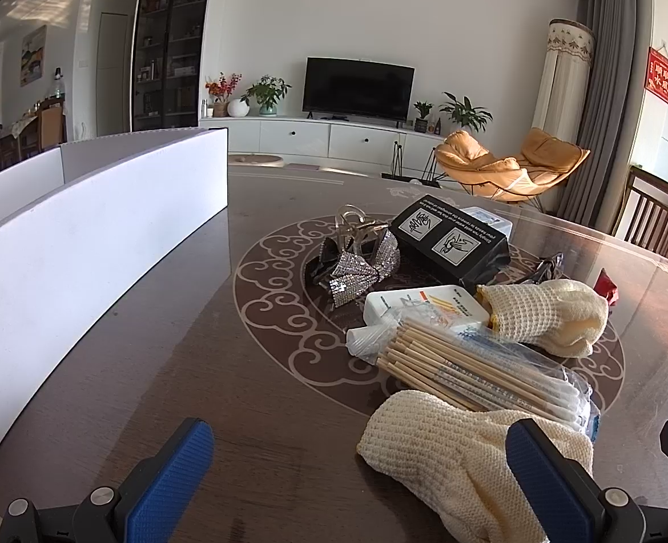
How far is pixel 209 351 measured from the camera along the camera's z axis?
0.202 metres

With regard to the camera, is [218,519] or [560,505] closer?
[560,505]

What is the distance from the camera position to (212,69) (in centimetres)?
268.7

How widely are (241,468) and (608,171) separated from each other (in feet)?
9.299

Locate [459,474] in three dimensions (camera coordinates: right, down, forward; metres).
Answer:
(0.046, 0.073, 0.107)

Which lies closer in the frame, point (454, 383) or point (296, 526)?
point (296, 526)

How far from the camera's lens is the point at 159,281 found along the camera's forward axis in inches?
10.47

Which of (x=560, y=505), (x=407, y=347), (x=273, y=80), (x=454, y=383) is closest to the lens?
(x=560, y=505)

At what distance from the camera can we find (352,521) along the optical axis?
0.118 meters

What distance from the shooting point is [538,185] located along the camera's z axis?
173.2cm

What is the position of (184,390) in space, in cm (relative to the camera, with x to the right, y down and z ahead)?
(-8.3, 6.3, 17.3)

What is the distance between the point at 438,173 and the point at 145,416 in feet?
8.902

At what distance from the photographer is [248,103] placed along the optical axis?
2.815 m

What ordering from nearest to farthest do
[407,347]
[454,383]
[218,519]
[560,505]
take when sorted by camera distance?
[560,505] < [218,519] < [454,383] < [407,347]

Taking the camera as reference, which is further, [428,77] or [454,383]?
[428,77]

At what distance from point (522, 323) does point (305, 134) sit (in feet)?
9.310

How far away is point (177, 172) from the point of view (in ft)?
0.971

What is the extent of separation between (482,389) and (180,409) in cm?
15.8

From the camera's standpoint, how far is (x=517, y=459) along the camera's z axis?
8.4 cm

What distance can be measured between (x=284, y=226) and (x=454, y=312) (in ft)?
0.701

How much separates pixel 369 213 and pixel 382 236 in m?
0.165

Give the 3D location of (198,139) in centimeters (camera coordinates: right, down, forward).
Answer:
(-13.6, -13.6, 31.9)

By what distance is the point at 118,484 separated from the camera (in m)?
0.117
